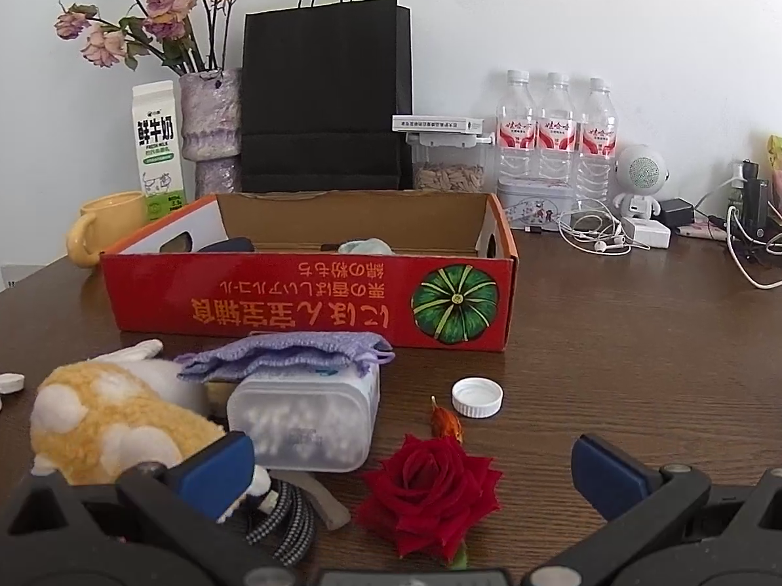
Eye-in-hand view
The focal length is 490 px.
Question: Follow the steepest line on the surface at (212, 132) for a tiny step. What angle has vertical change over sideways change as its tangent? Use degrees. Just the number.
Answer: 89

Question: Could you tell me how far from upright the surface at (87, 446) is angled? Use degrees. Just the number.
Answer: 32

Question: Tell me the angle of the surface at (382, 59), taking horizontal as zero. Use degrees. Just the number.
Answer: 89

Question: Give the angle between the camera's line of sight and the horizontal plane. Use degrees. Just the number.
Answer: 23

